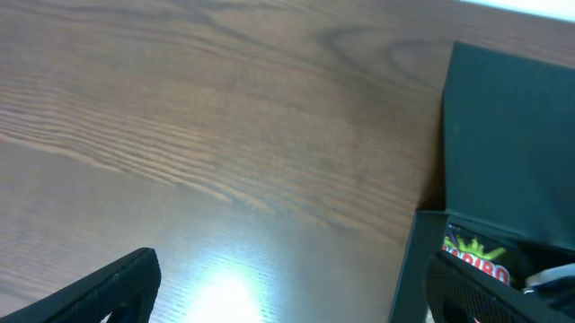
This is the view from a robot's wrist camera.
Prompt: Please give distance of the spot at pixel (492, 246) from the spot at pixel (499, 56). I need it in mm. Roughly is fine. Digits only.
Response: 255

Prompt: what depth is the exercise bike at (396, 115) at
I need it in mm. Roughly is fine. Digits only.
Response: No exercise bike in view

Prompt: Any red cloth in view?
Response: No

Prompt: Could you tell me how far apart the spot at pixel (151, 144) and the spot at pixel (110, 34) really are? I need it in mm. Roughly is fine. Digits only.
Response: 186

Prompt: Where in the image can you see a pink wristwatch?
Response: Can't see any pink wristwatch

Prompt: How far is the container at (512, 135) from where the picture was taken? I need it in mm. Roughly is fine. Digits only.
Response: 359

